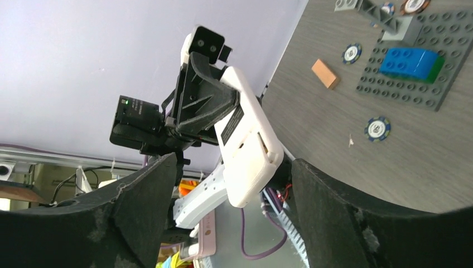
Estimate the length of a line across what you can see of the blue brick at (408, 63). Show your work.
Real size ≈ 3.6 cm
Edge pixels: (407, 77), (411, 48)
Size in pixels = √((411 - 407)² + (77 - 48)²) = 29 px
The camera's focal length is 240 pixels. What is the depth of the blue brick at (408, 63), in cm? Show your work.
Depth = focal length · real size / size in pixels = 240 · 3.6 / 29 = 29.8 cm
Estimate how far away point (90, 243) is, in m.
0.063
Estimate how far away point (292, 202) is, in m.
0.493
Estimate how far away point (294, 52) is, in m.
0.599
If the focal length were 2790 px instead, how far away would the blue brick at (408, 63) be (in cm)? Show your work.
Depth = focal length · real size / size in pixels = 2790 · 3.6 / 29 = 346.3 cm
